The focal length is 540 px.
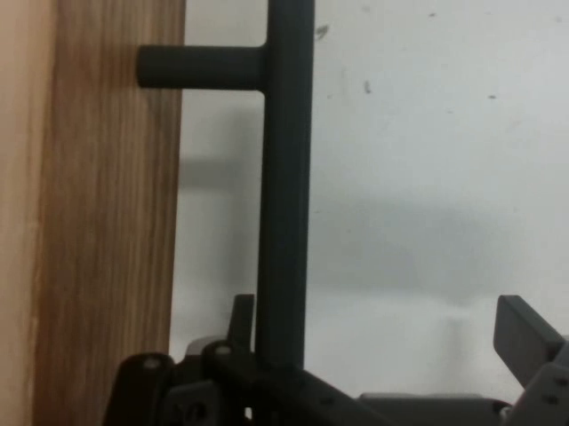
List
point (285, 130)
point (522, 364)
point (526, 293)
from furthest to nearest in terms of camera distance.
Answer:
1. point (526, 293)
2. point (522, 364)
3. point (285, 130)

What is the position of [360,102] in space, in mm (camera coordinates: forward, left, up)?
(243, -34, 50)

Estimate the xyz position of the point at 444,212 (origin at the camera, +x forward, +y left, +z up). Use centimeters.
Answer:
(23.6, -6.9, 0.0)

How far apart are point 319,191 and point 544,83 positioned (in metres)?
0.108

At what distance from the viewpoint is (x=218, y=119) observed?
247 mm

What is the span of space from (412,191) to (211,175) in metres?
0.090

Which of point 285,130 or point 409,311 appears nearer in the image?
point 285,130

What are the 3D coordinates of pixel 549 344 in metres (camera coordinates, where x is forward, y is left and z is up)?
(0.140, -0.068, -0.034)

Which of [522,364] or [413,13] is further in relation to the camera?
[413,13]

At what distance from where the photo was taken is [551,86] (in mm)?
237

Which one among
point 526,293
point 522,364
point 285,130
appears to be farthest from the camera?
point 526,293

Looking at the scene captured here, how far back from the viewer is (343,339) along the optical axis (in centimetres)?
23.4

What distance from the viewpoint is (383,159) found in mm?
240

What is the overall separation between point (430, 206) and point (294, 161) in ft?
0.394

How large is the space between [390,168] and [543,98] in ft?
0.237

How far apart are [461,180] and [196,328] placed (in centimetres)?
13.4

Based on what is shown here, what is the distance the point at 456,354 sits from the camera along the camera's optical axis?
23.0 centimetres

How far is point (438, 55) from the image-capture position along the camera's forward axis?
0.242 meters

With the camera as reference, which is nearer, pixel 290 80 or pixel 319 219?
pixel 290 80

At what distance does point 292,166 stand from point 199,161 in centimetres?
12.0

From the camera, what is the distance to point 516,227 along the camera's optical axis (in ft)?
0.764

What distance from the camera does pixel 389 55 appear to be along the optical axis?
24.3cm

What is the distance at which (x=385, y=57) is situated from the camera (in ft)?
0.799
